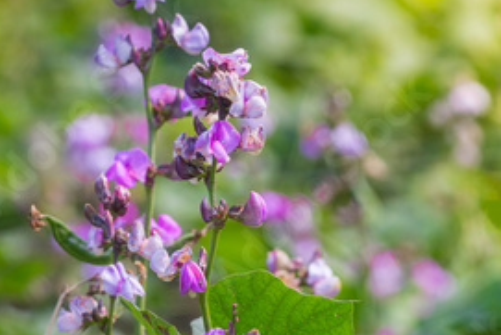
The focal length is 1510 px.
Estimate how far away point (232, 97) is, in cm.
58.1
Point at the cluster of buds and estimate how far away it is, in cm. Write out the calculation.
Pixel: (304, 272)
Edges: (267, 260), (339, 287)
Size in pixels = √((339 − 267)² + (287 − 260)²) = 77 px
Real size ≈ 3.6 cm
Depth = focal length × real size ÷ size in pixels = 1510 × 3.6 ÷ 77 = 70.6 cm
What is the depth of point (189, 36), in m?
0.628
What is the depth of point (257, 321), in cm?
60.2
